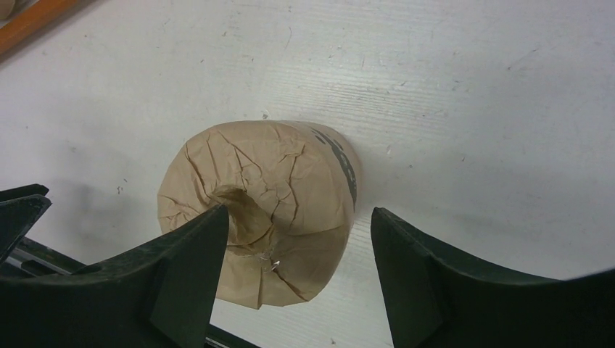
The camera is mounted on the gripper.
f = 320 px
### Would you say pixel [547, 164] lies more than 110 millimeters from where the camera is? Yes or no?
yes

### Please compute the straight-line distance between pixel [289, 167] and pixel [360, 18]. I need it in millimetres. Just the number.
160

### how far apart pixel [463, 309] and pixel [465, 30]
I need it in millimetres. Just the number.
222

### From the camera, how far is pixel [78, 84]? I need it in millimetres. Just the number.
358

